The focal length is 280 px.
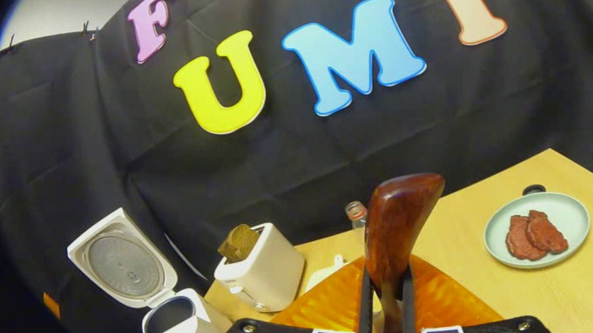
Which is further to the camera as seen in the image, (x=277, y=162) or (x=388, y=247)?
(x=277, y=162)

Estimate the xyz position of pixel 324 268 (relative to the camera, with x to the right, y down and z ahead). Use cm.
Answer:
(5.4, 29.0, 63.7)

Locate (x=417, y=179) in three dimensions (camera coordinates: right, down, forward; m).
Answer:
(0.043, 0.006, 0.091)

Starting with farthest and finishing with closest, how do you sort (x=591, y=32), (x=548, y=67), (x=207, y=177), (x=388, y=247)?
(x=207, y=177)
(x=548, y=67)
(x=591, y=32)
(x=388, y=247)

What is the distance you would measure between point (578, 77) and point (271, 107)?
0.944 metres

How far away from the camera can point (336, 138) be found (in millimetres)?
790

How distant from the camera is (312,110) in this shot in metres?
0.781

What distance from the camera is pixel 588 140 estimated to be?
44.4 cm

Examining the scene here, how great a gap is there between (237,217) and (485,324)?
1016 mm

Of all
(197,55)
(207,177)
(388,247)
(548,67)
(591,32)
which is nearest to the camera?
(388,247)

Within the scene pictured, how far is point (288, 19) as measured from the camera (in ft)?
2.301

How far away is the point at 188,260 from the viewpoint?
1206 millimetres

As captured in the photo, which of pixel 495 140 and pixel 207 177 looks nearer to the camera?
pixel 495 140

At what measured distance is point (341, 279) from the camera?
11.8cm

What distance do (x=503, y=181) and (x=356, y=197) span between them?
453 millimetres

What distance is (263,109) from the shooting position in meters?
0.828

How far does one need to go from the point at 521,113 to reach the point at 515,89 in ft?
0.275

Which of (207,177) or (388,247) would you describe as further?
(207,177)

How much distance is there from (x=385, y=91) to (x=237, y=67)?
471 mm

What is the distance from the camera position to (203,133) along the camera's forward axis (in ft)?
3.012

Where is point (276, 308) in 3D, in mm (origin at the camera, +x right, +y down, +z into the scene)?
(-73, 362, 544)

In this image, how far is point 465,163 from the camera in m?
0.685

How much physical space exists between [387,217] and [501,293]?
0.397 metres
